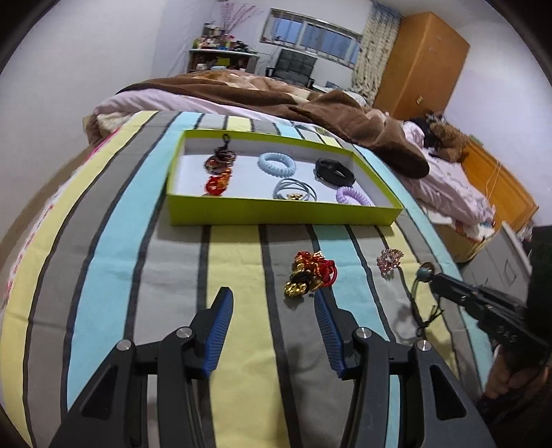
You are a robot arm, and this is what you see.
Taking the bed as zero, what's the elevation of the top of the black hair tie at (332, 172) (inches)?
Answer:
0.8
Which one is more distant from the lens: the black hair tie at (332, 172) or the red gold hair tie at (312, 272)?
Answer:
black hair tie
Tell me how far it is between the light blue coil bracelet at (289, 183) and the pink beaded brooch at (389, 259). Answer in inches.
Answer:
5.9
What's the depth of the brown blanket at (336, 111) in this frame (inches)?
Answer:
26.8
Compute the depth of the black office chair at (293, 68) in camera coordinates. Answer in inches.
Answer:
73.7
